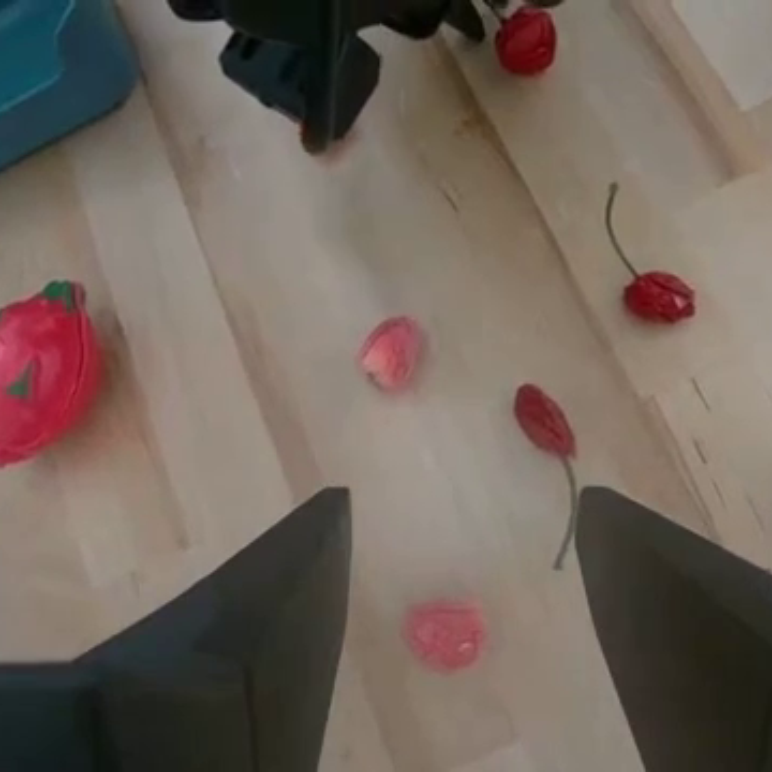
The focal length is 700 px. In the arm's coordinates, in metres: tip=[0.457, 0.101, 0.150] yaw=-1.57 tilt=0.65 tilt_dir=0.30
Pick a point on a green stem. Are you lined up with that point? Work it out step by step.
Green stem: pixel (558, 560)
Spot straight below the gripper: (530, 546)
Gap right in the picture ≈ 0.010 m
Gap up in the picture ≈ -0.005 m
Picture right, in the arm's axes = (cos(yaw), sin(yaw)) = (cos(-1.57), sin(-1.57)) = (0.001, -1.000)
Picture up, in the arm's axes = (-sin(yaw), cos(yaw)) = (1.000, 0.001)
Move = gap right × picture right + gap up × picture up = 0.010 × (0.001, -1.000) + (-0.005) × (1.000, 0.001) = (-0.005, -0.010) m
Goal = tip + move = (0.457, 0.101) + (-0.005, -0.010) = (0.452, 0.091) m
Length of the move = √((-0.005)² + (-0.010)²) = 0.011 m
Lined up (within 0.02 m)? 0.011 < 0.02, so yes
